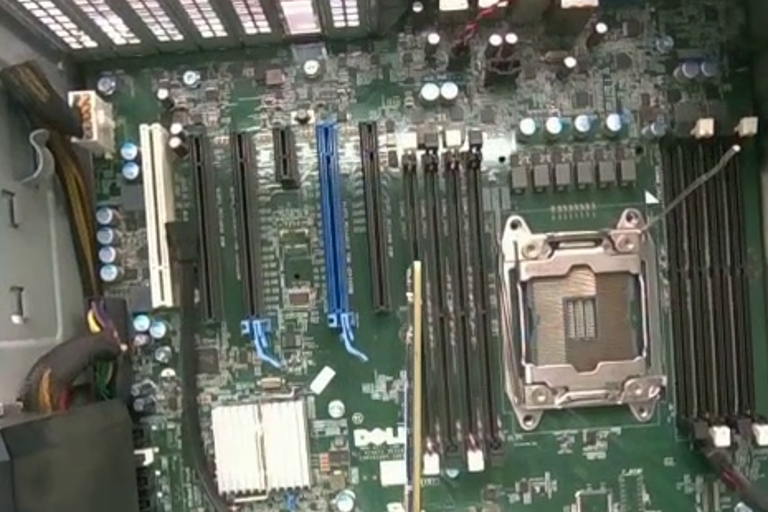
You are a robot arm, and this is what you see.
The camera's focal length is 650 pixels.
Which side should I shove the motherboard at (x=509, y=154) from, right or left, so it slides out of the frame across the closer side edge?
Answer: left
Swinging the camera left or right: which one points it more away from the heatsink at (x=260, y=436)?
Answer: right
